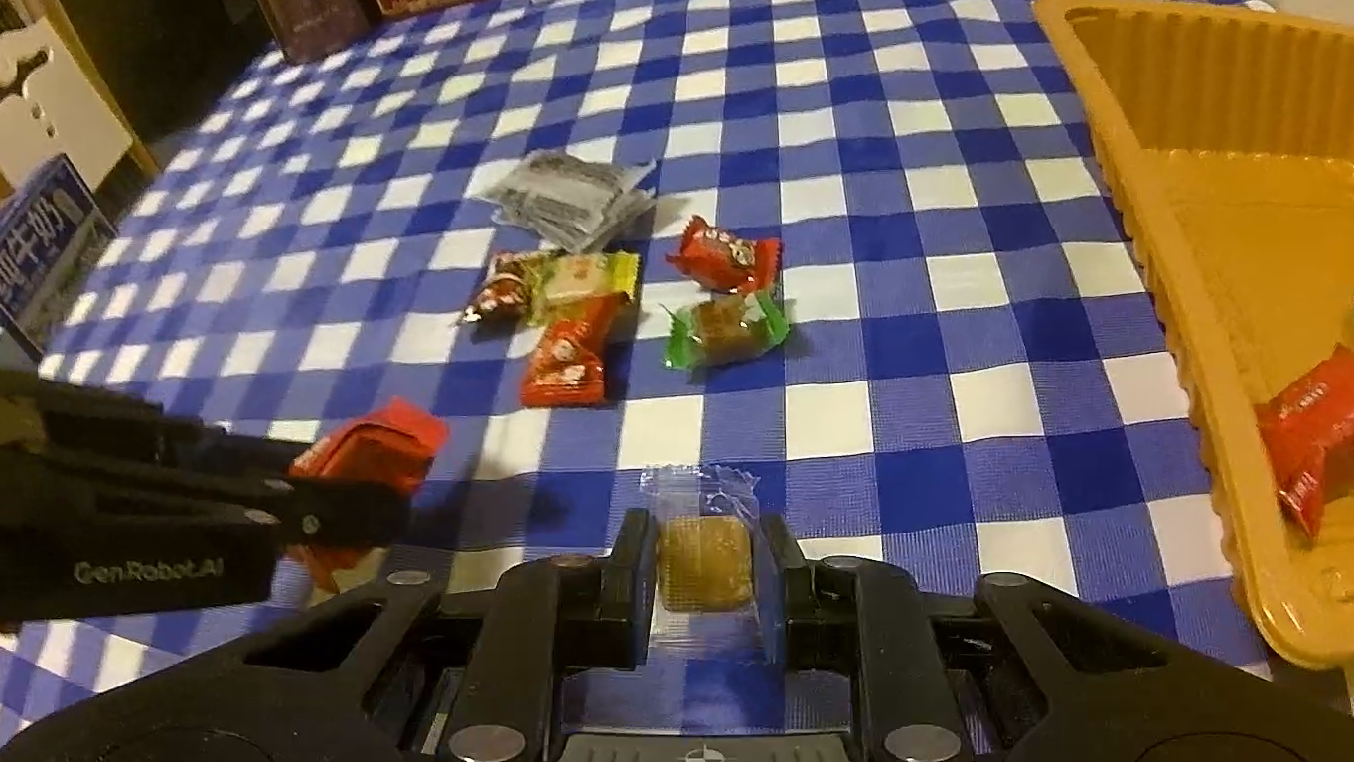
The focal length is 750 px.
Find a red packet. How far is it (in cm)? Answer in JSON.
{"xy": [724, 262], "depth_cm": 27.7}
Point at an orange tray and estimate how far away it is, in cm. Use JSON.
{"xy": [1287, 164], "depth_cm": 26.8}
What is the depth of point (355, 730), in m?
0.055
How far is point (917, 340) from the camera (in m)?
0.253
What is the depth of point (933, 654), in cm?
7.1
